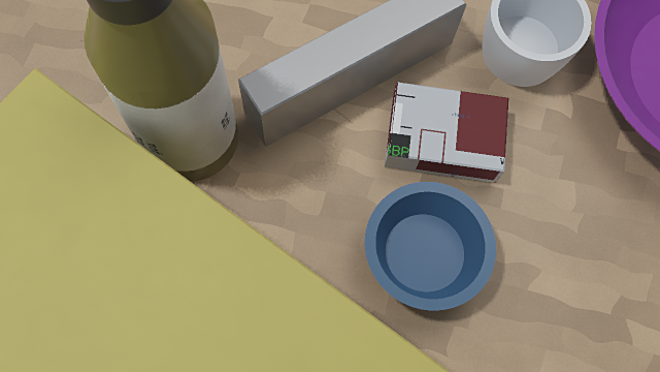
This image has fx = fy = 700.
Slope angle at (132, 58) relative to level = 68°
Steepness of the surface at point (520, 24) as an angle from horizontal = 0°
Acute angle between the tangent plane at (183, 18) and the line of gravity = 22°
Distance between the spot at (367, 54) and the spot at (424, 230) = 88 millimetres
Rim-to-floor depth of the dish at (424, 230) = 16 millimetres
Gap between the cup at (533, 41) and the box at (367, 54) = 12 millimetres
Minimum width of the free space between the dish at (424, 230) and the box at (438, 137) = 12 millimetres
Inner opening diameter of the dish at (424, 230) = 50 millimetres
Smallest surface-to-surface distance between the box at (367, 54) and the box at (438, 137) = 9 millimetres
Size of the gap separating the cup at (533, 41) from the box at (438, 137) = 14 millimetres
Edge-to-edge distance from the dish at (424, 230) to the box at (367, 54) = 57 millimetres
